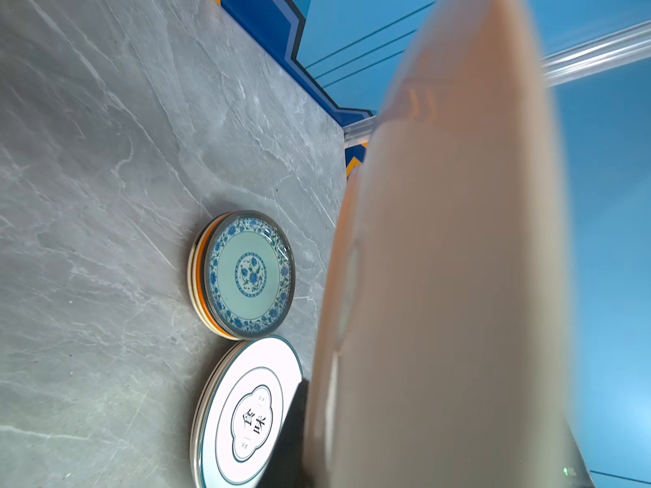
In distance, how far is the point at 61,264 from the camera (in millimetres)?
222

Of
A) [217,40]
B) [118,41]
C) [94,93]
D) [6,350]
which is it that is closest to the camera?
[6,350]

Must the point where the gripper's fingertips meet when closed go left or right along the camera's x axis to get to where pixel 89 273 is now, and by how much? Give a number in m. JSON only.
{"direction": "left", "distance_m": 0.203}

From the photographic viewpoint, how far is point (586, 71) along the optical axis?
0.552 m

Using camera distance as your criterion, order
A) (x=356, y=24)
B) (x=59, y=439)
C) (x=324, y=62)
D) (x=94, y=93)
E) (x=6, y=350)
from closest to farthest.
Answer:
1. (x=6, y=350)
2. (x=59, y=439)
3. (x=94, y=93)
4. (x=356, y=24)
5. (x=324, y=62)

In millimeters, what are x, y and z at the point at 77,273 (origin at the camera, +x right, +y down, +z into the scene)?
(-207, 23, 230)

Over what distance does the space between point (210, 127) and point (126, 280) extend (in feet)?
0.677

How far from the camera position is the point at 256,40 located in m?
0.491

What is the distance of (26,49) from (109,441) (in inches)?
12.10

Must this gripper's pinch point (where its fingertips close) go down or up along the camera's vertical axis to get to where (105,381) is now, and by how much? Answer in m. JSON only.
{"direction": "down", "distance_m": 0.062}

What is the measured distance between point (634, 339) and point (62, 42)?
3.016 feet

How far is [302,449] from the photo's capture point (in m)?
0.064

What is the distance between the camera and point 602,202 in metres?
0.544

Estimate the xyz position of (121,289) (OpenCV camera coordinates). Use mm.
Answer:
(-191, 39, 257)

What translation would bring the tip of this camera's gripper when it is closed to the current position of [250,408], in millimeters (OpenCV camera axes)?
(-94, 143, 253)

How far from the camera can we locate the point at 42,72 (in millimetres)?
221

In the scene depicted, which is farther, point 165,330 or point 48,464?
point 165,330

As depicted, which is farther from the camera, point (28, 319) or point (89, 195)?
point (89, 195)

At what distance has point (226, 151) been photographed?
383mm

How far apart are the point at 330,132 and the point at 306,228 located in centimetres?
27.7

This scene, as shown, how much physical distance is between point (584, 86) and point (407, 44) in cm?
38.7

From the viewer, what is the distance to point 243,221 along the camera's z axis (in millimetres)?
353

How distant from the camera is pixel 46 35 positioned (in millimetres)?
225

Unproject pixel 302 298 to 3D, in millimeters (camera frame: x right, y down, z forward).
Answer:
(-44, 94, 509)

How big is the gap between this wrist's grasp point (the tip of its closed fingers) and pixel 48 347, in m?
0.243

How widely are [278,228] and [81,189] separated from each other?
0.714 ft

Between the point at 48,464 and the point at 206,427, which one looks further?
the point at 206,427
